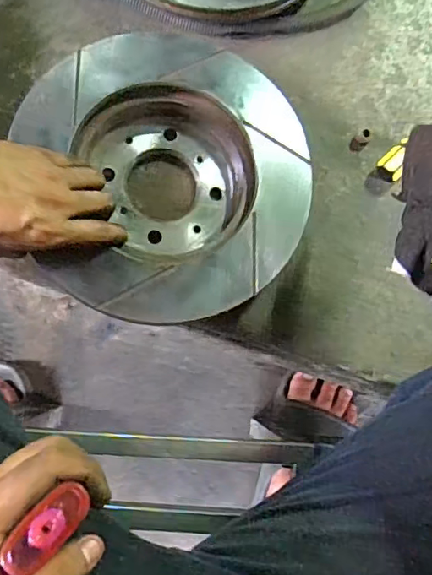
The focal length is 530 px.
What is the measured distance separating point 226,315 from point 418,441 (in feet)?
0.652

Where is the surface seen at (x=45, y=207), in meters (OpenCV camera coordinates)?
(-0.122, -0.058, 0.379)

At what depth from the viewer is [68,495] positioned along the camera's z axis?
266 mm

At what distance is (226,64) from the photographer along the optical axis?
469 millimetres

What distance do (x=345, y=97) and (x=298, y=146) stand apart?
0.326ft

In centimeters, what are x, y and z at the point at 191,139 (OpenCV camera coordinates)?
(-2.3, -13.9, 49.5)

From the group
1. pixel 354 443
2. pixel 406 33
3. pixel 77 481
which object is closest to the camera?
pixel 77 481

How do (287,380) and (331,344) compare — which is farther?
(287,380)

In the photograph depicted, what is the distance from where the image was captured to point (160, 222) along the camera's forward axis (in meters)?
0.482

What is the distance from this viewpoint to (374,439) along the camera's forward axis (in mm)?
386

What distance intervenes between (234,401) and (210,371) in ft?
0.166

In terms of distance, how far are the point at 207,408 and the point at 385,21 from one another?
0.502 meters

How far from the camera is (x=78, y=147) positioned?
1.465 ft

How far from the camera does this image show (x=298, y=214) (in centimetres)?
46.1

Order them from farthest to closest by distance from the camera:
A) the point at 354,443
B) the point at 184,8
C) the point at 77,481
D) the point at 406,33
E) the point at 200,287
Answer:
1. the point at 406,33
2. the point at 184,8
3. the point at 200,287
4. the point at 354,443
5. the point at 77,481

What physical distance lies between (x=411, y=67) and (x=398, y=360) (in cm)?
29.5

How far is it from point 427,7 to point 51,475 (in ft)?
1.842

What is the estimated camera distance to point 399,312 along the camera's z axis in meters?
0.495

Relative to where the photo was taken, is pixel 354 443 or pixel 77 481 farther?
pixel 354 443

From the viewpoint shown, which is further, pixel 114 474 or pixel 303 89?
pixel 114 474

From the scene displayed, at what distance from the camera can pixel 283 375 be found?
695mm

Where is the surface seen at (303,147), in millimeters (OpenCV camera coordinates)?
(77, -125, 469)

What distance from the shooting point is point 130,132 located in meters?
0.481
